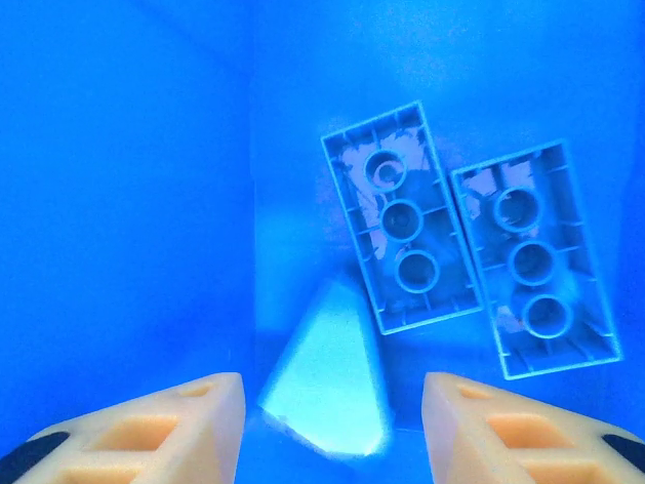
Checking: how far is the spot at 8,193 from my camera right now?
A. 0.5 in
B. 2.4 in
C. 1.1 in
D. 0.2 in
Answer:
B
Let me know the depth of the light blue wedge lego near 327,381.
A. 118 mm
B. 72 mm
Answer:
A
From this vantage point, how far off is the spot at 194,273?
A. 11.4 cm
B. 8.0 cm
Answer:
A
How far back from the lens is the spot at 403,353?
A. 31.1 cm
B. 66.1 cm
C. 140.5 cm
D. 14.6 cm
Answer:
D
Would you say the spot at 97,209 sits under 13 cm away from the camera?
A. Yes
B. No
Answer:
A
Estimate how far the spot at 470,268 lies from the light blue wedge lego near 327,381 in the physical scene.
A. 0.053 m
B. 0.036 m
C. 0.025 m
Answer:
A
